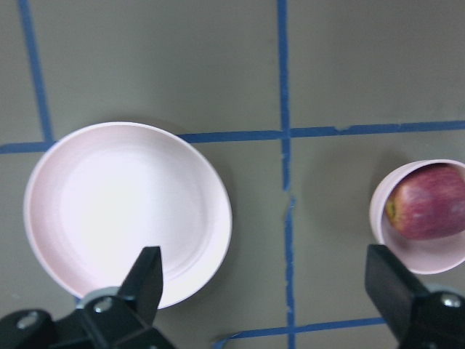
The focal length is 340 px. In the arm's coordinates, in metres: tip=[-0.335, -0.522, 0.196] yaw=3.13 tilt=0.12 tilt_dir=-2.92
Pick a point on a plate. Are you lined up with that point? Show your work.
Plate: pixel (118, 188)
Spot straight below the gripper: (230, 175)
Offset right in the image ~ -0.116 m
Offset up in the image ~ -0.009 m
Image right, in the arm's axes = (cos(yaw), sin(yaw)) = (cos(3.13), sin(3.13)) = (-1.000, 0.012)
Image up, in the arm's axes = (-sin(yaw), cos(yaw)) = (-0.012, -1.000)
Move = offset right * image right + offset up * image up = -0.116 * (-1.000, 0.012) + (-0.009) * (-0.012, -1.000) = (0.116, 0.008) m
New position = tip + move = (-0.335, -0.522) + (0.116, 0.008) = (-0.219, -0.514) m
Length of the move = sqrt(0.116**2 + 0.008**2) = 0.116 m
Lined up (within 0.02 m)? 0.116 >= 0.02, so no
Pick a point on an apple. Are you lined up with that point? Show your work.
Apple: pixel (425, 206)
Spot straight below the gripper: (230, 175)
Offset right in the image ~ 0.174 m
Offset up in the image ~ -0.021 m
Image right, in the arm's axes = (cos(yaw), sin(yaw)) = (cos(3.13), sin(3.13)) = (-1.000, 0.012)
Image up, in the arm's axes = (-sin(yaw), cos(yaw)) = (-0.012, -1.000)
Move = offset right * image right + offset up * image up = 0.174 * (-1.000, 0.012) + (-0.021) * (-0.012, -1.000) = (-0.174, 0.023) m
New position = tip + move = (-0.335, -0.522) + (-0.174, 0.023) = (-0.509, -0.499) m
Length of the move = sqrt((-0.174)**2 + 0.023**2) = 0.176 m
Lined up (within 0.02 m)? 0.176 >= 0.02, so no
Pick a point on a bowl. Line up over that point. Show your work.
Bowl: pixel (433, 256)
Spot straight below the gripper: (230, 175)
Offset right in the image ~ 0.214 m
Offset up in the image ~ -0.089 m
Image right, in the arm's axes = (cos(yaw), sin(yaw)) = (cos(3.13), sin(3.13)) = (-1.000, 0.012)
Image up, in the arm's axes = (-sin(yaw), cos(yaw)) = (-0.012, -1.000)
Move = offset right * image right + offset up * image up = 0.214 * (-1.000, 0.012) + (-0.089) * (-0.012, -1.000) = (-0.213, 0.092) m
New position = tip + move = (-0.335, -0.522) + (-0.213, 0.092) = (-0.548, -0.430) m
Length of the move = sqrt((-0.213)**2 + 0.092**2) = 0.232 m
Lined up to begin with (within 0.02 m)? 0.232 >= 0.02, so no
